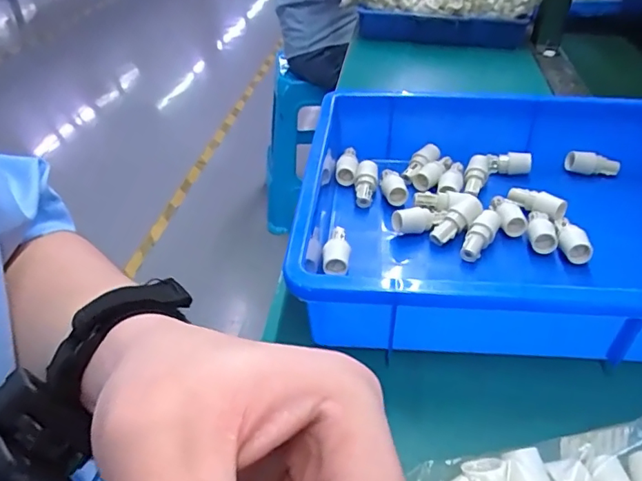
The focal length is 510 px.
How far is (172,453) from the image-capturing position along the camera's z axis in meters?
0.113

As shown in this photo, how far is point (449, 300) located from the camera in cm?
29.4

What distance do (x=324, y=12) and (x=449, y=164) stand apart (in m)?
0.909

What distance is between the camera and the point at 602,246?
1.691 ft

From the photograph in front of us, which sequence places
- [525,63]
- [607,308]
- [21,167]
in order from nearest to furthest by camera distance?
[607,308]
[21,167]
[525,63]

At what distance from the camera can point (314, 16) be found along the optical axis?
1.282 m

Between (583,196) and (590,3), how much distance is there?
2.227 ft

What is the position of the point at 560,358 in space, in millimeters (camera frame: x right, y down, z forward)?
(168, 83, 347)

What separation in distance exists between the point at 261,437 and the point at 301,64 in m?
1.376

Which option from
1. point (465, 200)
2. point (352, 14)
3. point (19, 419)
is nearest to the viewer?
point (19, 419)

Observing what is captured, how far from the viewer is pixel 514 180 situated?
0.519m

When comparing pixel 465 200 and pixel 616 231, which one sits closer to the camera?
pixel 465 200

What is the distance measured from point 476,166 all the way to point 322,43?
89.9 centimetres

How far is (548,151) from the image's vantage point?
537 mm

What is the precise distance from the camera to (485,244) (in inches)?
16.63

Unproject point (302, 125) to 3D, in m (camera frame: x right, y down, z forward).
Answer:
(-0.066, -0.419, 1.845)

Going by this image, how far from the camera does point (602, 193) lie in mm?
520

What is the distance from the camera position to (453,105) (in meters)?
0.523

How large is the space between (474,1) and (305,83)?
0.633 m

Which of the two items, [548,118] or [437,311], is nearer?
[437,311]

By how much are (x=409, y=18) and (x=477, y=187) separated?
0.516m

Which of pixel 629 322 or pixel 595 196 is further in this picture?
pixel 595 196

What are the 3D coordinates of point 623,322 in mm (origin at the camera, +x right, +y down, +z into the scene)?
(180, 49, 295)
